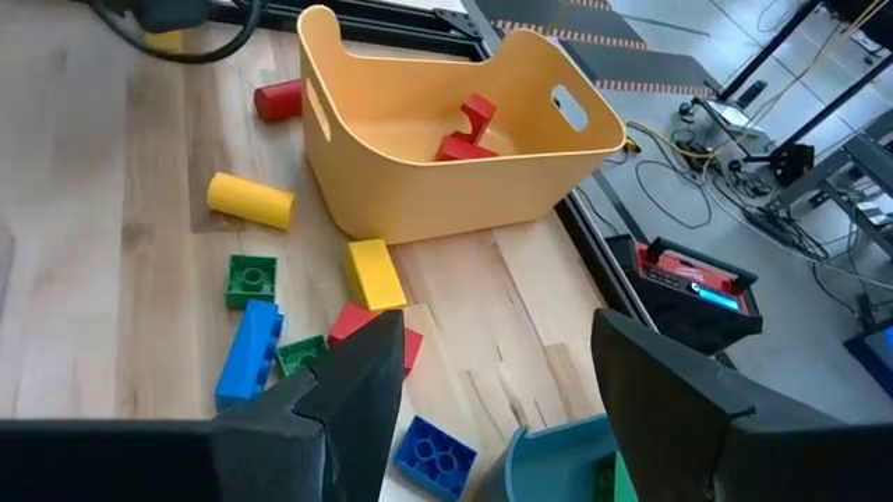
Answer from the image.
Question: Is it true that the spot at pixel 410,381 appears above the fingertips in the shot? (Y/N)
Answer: N

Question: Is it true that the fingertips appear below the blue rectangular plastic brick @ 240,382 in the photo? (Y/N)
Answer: N

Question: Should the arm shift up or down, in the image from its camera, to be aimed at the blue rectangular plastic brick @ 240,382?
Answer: down

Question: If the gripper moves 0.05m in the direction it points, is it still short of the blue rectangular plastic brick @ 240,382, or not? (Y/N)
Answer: Y

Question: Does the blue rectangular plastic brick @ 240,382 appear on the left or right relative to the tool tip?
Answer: left

